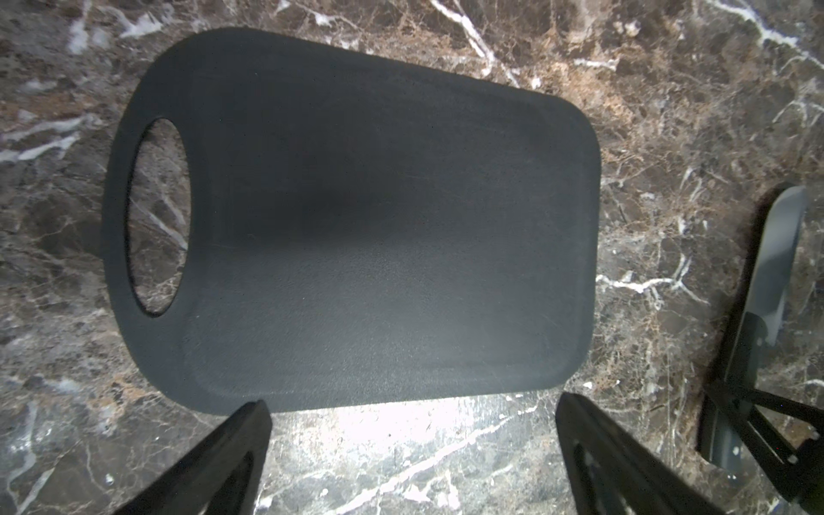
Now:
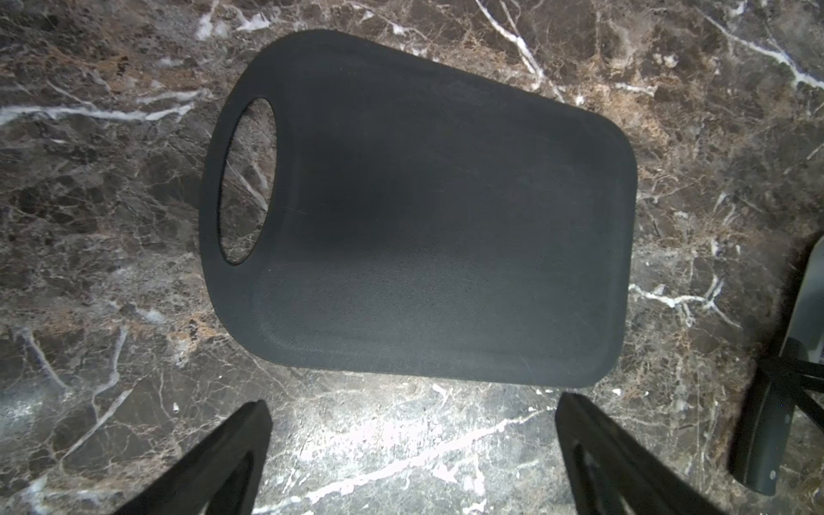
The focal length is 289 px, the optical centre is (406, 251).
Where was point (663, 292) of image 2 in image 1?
[631, 279]
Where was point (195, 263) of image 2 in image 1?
[109, 320]
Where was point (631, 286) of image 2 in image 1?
[598, 277]
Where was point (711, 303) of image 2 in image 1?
[679, 283]
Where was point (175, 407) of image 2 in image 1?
[109, 478]
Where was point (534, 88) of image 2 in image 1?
[485, 74]
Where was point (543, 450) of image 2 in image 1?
[516, 454]
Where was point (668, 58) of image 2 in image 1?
[630, 26]
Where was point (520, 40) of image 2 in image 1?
[466, 19]
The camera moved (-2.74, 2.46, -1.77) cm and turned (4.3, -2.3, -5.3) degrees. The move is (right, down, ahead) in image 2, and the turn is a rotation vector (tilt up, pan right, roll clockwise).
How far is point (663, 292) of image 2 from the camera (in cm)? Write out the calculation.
Same point in image 1: (631, 279)
Lens distortion: small
With the camera's turn undone = (631, 279) rotated by (-4.3, 2.3, 5.3) degrees = (649, 325)
Shift in y = 325 - 292 = 33 px
Pixels from centre = 325 - 251 = 74 px
Depth = (focal length * move down - pixels from centre * move ahead) / shift = (289 * 2.46 - 74 * (-1.77)) / 33 = (710.94 - (-130.98)) / 33 = 841.92 / 33 = 25.5 cm
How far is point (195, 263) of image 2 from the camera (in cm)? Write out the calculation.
Same point in image 1: (109, 320)
Lens distortion: small
With the camera's turn undone = (109, 320) rotated by (-4.3, 2.3, 5.3) degrees = (121, 313)
Shift in x = 121 - 195 = -74 px
Pixels from centre = 121 - 406 = -285 px
Depth = (focal length * move right - pixels from centre * move ahead) / shift = (289 * (-2.74) - (-285) * (-1.77)) / (-74) = (-791.86 - 504.45) / (-74) = -1296.31 / (-74) = 17.5 cm
